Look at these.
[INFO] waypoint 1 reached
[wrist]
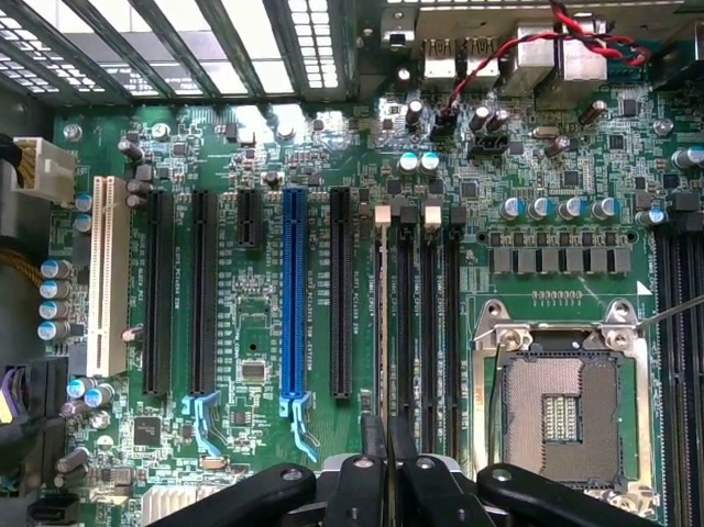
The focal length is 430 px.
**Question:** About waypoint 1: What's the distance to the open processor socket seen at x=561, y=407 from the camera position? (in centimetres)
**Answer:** around 19 cm

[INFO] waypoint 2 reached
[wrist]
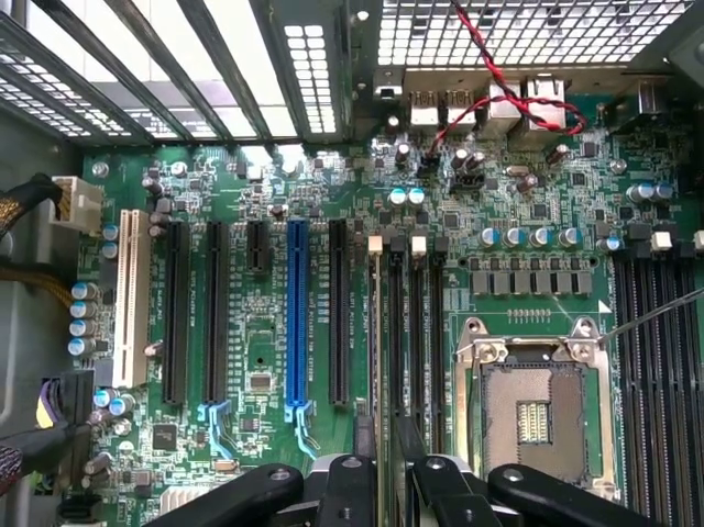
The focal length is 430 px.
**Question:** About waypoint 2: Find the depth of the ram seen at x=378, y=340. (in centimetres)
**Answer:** around 21 cm

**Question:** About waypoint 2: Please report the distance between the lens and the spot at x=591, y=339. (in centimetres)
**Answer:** around 21 cm

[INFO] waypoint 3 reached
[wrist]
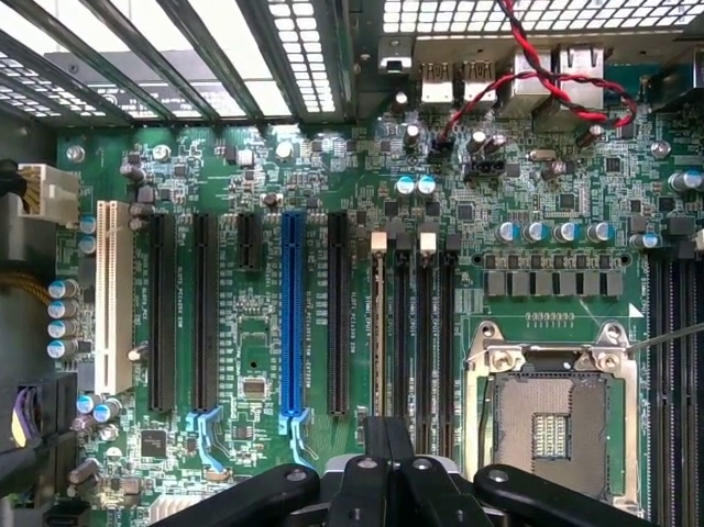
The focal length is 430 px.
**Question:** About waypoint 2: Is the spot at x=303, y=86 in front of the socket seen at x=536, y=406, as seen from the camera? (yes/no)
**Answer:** yes

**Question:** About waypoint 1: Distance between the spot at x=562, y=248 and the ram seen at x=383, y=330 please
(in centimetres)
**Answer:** around 9 cm

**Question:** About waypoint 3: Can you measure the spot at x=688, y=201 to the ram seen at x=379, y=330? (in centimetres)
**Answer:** around 15 cm

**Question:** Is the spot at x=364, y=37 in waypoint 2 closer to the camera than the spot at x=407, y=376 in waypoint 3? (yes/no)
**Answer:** yes

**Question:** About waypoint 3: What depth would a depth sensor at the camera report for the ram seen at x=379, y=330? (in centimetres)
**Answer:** around 19 cm

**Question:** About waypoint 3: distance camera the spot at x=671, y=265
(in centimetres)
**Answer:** around 19 cm

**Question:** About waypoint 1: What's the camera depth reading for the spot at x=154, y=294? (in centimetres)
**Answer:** around 19 cm

